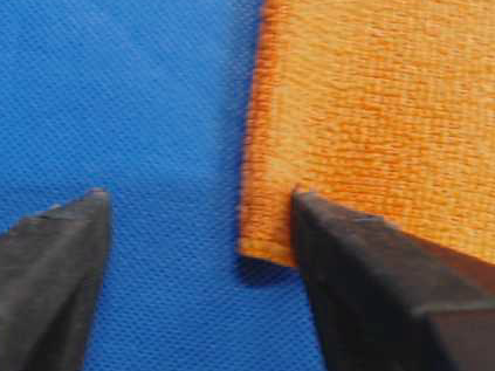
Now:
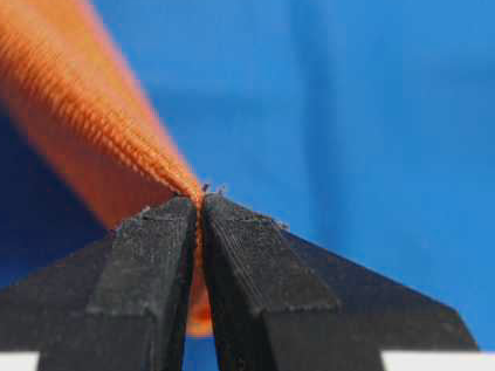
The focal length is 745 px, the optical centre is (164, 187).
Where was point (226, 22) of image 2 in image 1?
out of view
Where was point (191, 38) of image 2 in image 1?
out of view
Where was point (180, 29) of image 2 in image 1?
out of view
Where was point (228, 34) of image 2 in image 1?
out of view
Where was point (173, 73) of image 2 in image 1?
out of view
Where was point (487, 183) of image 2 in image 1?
out of view
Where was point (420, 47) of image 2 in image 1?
out of view
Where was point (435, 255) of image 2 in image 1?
out of view
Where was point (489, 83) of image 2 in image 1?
out of view
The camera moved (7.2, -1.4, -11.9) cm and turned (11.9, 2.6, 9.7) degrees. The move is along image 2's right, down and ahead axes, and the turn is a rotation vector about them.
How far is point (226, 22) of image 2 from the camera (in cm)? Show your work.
In image 1: out of view, so can't triangulate
Depth by eye ≈ 32.3 cm
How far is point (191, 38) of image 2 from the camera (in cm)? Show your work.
In image 1: out of view, so can't triangulate
Depth by eye ≈ 31.9 cm
